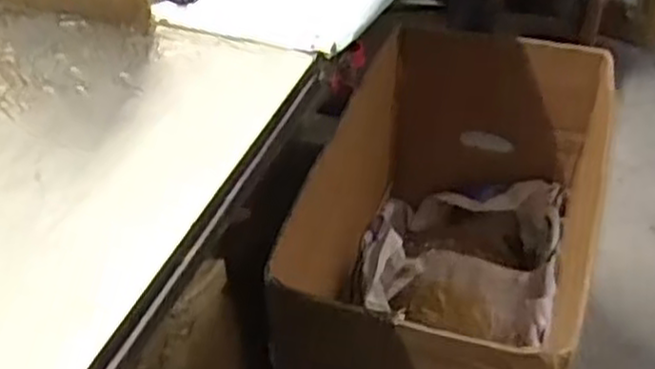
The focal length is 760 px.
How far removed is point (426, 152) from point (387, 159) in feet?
0.331

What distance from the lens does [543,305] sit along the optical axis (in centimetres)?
121.2

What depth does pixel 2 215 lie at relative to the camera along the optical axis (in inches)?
21.42

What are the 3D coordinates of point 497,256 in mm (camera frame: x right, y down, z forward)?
(332, 143, 1551)

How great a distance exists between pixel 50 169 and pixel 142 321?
0.177 meters

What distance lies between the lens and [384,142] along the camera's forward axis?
1377 millimetres

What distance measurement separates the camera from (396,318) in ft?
2.608

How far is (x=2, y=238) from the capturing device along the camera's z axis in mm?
523

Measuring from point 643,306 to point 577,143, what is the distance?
0.348 m

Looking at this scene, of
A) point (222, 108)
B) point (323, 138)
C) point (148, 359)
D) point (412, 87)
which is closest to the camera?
point (222, 108)

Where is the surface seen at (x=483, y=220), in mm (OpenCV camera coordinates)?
(301, 70, 1530)

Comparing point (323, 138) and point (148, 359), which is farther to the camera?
point (323, 138)

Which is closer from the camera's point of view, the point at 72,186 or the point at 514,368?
the point at 72,186

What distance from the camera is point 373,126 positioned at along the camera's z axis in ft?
4.313

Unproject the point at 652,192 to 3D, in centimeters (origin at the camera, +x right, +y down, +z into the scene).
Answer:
(69.1, 1.7, 171.5)

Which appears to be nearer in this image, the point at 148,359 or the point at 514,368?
the point at 514,368

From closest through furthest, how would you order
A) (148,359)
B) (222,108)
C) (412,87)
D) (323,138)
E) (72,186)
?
(72,186), (222,108), (148,359), (412,87), (323,138)

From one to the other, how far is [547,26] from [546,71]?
1.009 m

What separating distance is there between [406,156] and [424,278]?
0.282 metres

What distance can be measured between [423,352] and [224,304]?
25.6 cm

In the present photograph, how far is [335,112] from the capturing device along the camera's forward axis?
166.7 centimetres

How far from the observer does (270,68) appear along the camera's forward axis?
0.698 metres

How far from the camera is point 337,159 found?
1343mm
